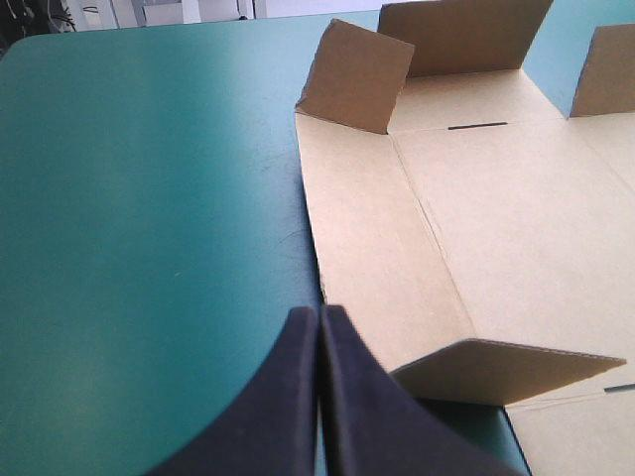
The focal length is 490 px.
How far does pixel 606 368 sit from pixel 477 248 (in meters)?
0.16

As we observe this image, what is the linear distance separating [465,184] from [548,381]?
21.8 centimetres

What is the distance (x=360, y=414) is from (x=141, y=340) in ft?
0.91

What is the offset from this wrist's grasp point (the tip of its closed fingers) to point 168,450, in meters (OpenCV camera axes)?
(-0.080, 0.096, 0.146)

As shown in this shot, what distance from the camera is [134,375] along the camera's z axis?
0.981 feet

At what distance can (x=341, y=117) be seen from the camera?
47.2cm

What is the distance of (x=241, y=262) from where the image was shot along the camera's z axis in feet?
1.20

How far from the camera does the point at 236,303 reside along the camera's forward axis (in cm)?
33.7

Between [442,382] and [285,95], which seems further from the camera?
[285,95]

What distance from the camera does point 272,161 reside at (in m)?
0.46

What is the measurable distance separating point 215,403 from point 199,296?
8.1 cm

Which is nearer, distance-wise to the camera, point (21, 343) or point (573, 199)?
point (21, 343)

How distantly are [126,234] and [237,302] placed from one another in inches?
4.61

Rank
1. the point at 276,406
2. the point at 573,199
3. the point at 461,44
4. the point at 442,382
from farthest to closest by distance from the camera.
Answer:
1. the point at 461,44
2. the point at 573,199
3. the point at 442,382
4. the point at 276,406

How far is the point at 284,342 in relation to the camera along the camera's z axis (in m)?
0.10

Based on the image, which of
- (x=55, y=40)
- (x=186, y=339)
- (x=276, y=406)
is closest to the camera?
(x=276, y=406)

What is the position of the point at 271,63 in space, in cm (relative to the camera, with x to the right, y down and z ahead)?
(-5.2, -18.6, 61.0)

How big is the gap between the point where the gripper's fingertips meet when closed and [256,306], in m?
0.22

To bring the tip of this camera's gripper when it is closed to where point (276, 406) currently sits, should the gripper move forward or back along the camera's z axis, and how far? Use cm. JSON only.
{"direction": "back", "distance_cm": 4.5}

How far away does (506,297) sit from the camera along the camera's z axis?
33.7 centimetres

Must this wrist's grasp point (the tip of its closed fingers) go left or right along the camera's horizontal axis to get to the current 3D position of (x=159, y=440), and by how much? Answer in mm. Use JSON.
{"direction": "left", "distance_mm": 86}

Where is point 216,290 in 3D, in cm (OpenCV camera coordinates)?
(-6.8, 5.4, 34.6)

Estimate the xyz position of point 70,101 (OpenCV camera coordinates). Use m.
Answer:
(-0.268, -0.124, 0.547)

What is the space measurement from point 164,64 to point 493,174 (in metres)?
0.41

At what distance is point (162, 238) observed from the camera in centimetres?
38.5

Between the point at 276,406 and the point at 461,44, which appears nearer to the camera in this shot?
the point at 276,406

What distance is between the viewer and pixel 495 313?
327mm
